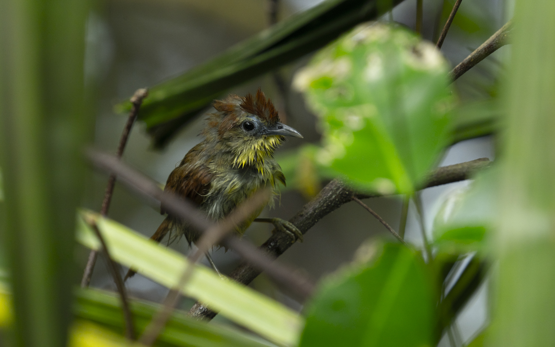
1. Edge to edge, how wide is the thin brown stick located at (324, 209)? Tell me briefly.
1.1 centimetres, roughly.
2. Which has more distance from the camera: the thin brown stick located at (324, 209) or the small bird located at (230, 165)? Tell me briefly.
I'd go with the small bird.
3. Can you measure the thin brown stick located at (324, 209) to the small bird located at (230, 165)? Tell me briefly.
Roughly 8.7 centimetres.
